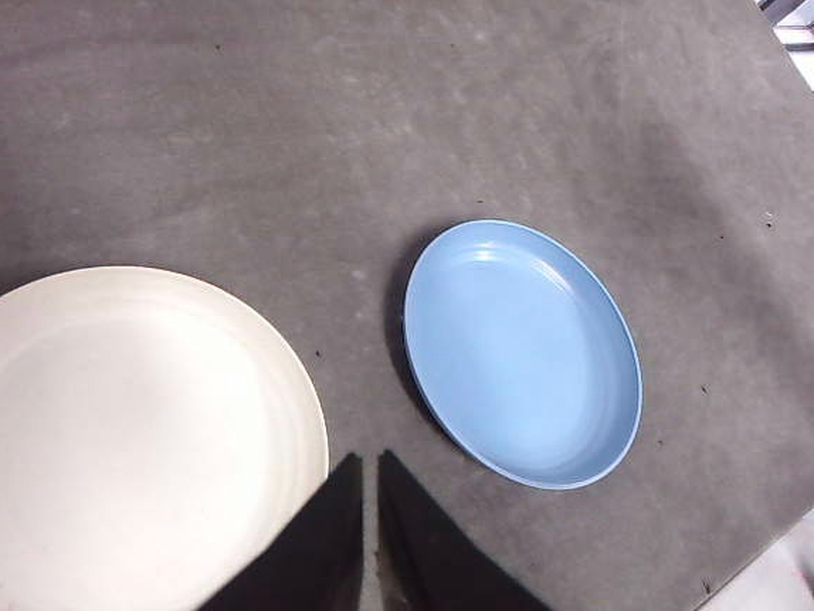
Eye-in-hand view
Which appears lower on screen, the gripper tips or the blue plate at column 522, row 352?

The gripper tips are lower in the picture.

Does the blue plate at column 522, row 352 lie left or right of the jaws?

Relative to my fingers, the blue plate at column 522, row 352 is on my right.

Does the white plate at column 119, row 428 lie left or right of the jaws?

Relative to my fingers, the white plate at column 119, row 428 is on my left.

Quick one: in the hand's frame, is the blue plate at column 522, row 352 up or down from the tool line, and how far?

The gripper's vertical error to the blue plate at column 522, row 352, expressed in its own frame, is 119 millimeters down.

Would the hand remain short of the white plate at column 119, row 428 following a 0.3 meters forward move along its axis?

No.

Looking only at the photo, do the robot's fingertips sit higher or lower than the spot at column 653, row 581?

In the photo, the robot's fingertips appear higher than the spot at column 653, row 581.

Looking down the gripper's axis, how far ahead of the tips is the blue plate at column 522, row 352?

Along where the gripper points, the separation between its tips and the blue plate at column 522, row 352 is 330 millimeters.

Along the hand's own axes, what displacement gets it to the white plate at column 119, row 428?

The fingertips will meet the white plate at column 119, row 428 after a gripper-frame move of 135 millimeters to the left, 105 millimeters down and 196 millimeters forward.

